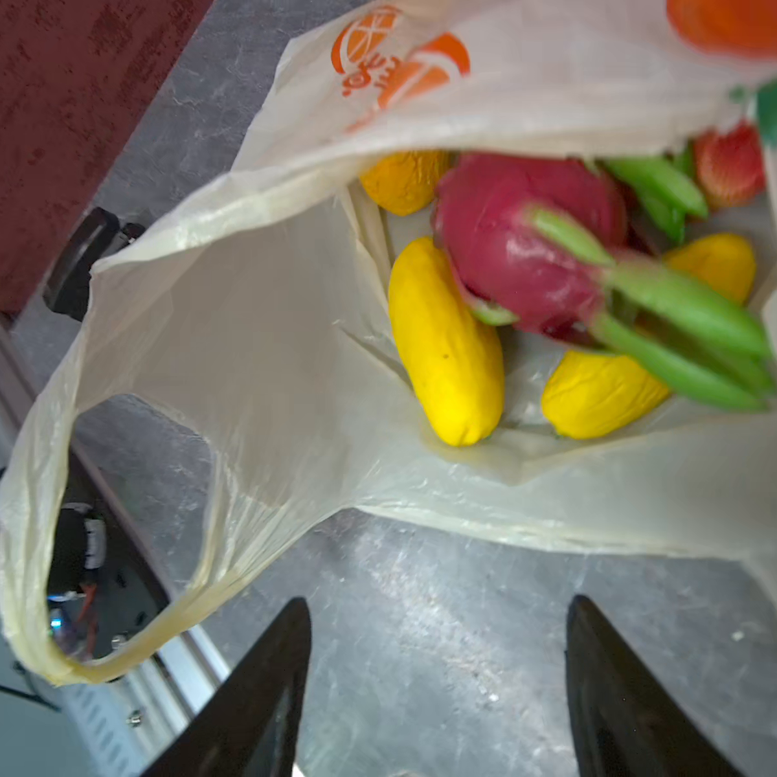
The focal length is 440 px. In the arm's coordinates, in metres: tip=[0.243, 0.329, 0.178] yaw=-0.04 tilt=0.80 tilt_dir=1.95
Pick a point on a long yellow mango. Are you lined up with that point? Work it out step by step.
Long yellow mango: pixel (445, 343)
Spot straight below the gripper: (548, 551)
Gap right in the picture ≈ -0.038 m
Gap up in the picture ≈ 0.100 m
Picture right, in the arm's axes = (cos(yaw), sin(yaw)) = (cos(-0.04), sin(-0.04)) = (0.999, -0.040)
Picture up, in the arm's axes = (-sin(yaw), cos(yaw)) = (0.040, 0.999)
Move = gap right × picture right + gap up × picture up = -0.038 × (0.999, -0.040) + 0.100 × (0.040, 0.999) = (-0.034, 0.101) m
New position = tip + move = (0.243, 0.329) + (-0.034, 0.101) = (0.209, 0.430) m
Distance to move = √((-0.034)² + 0.101²) = 0.107 m
Lined up (within 0.02 m)? 0.107 ≥ 0.02, so no
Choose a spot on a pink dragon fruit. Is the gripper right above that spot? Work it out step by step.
Pink dragon fruit: pixel (524, 248)
Spot straight below the gripper: (548, 551)
Gap right in the picture ≈ 0.011 m (measured in the arm's xy plane; from this camera angle, the point appears left of the landing spot)
Gap up in the picture ≈ 0.123 m
Picture right, in the arm's axes = (cos(yaw), sin(yaw)) = (cos(-0.04), sin(-0.04)) = (0.999, -0.040)
Picture up, in the arm's axes = (-sin(yaw), cos(yaw)) = (0.040, 0.999)
Move = gap right × picture right + gap up × picture up = 0.011 × (0.999, -0.040) + 0.123 × (0.040, 0.999) = (0.016, 0.122) m
New position = tip + move = (0.243, 0.329) + (0.016, 0.122) = (0.259, 0.451) m
Distance to move = √(0.016² + 0.122²) = 0.123 m
Lined up (within 0.02 m)? 0.123 ≥ 0.02, so no
